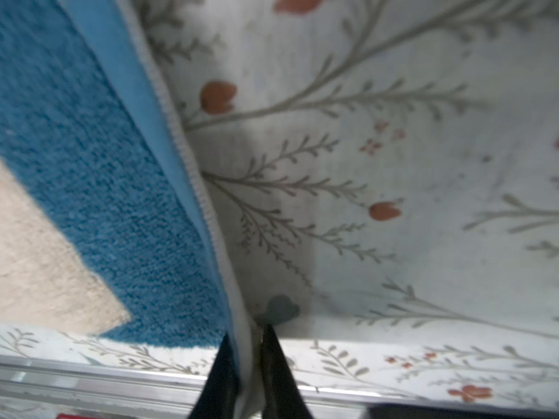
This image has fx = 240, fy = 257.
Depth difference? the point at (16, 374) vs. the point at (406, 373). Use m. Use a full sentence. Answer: Along the optical axis, the point at (16, 374) is offset behind the point at (406, 373) by 0.046m.
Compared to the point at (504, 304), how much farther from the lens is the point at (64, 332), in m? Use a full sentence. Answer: The extra depth of the point at (64, 332) over the point at (504, 304) is 0.032m.
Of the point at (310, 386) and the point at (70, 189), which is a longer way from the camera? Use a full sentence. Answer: Of the point at (310, 386) and the point at (70, 189), the one with the larger depth is the point at (310, 386).
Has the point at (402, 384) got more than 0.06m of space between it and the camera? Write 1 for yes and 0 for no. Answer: 1
